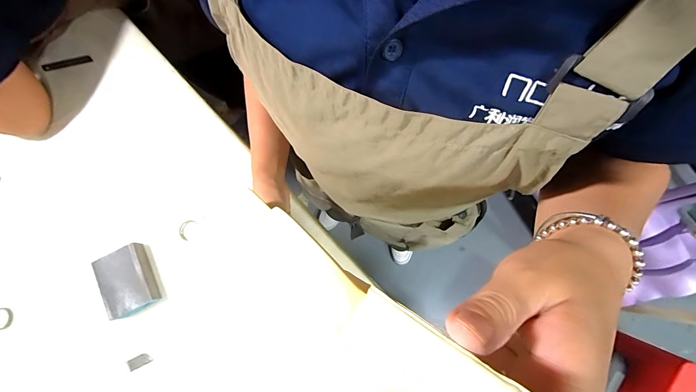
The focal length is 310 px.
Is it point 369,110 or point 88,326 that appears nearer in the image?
point 369,110

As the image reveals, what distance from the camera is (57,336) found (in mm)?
485

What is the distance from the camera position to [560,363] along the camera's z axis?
109mm

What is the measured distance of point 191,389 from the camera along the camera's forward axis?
17.82 inches

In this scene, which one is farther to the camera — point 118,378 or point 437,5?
point 118,378

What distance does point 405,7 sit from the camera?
15.0 cm

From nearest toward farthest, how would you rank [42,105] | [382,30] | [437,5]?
[437,5]
[382,30]
[42,105]

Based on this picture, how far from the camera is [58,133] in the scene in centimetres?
55.0

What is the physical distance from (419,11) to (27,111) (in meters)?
0.669

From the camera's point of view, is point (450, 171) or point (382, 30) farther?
point (450, 171)

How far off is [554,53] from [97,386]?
668 mm

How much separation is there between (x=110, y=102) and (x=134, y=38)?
12.9cm

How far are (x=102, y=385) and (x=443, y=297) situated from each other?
1.042 meters

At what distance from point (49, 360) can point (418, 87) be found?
26.24 inches

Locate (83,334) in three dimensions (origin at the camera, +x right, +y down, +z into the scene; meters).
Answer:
(-0.416, 0.218, 0.481)

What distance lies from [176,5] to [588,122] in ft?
2.747

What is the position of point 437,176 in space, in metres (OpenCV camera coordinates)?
(0.059, -0.013, 0.203)

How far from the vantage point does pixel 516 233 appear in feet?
3.949

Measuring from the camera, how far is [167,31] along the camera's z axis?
0.701 meters

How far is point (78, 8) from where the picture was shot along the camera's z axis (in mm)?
531

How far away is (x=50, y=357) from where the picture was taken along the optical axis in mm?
474

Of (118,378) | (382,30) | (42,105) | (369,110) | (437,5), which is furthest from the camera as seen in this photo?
(42,105)

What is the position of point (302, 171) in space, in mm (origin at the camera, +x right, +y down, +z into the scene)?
(-68, -37, 456)
